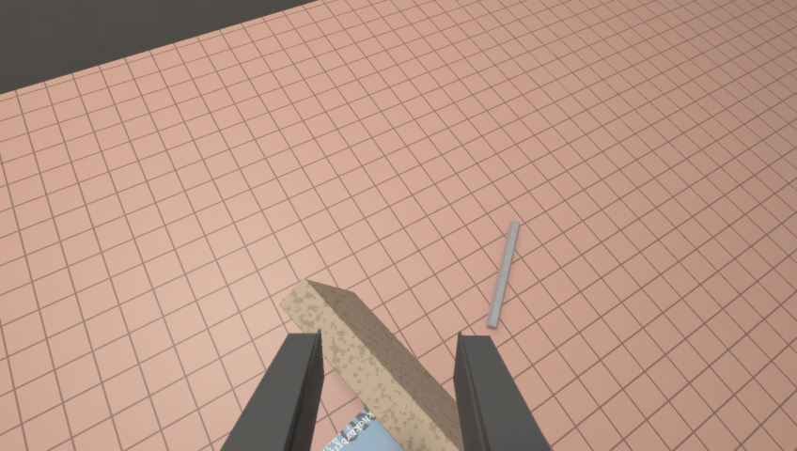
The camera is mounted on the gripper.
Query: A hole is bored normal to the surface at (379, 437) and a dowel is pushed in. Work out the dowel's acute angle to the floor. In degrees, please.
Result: 90
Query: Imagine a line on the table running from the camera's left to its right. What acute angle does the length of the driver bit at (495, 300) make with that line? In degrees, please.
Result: 71
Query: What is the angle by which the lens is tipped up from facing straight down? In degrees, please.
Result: 27
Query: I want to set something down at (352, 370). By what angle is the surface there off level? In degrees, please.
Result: 20
